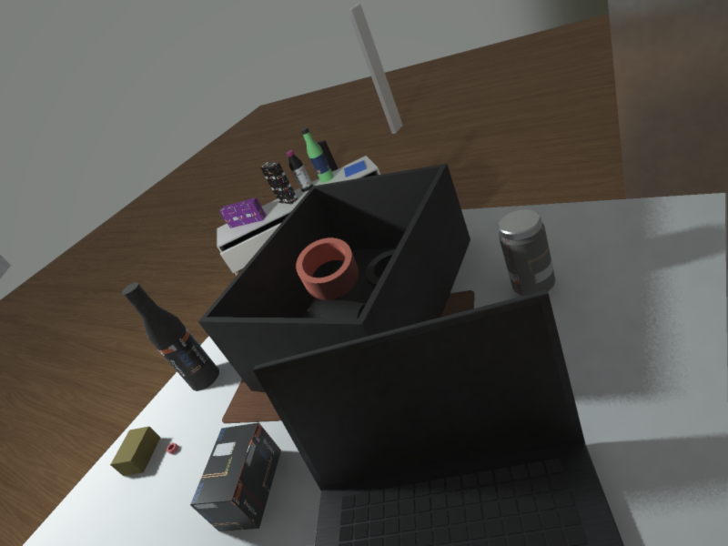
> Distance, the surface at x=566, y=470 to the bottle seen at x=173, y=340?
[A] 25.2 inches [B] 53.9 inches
A
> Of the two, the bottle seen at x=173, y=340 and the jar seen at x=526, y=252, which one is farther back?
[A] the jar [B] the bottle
B
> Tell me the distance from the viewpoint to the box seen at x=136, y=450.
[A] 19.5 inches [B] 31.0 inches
B
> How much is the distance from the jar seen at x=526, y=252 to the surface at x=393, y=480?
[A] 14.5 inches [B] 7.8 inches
A
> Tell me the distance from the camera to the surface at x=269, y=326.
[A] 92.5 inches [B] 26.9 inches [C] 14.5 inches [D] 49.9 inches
B
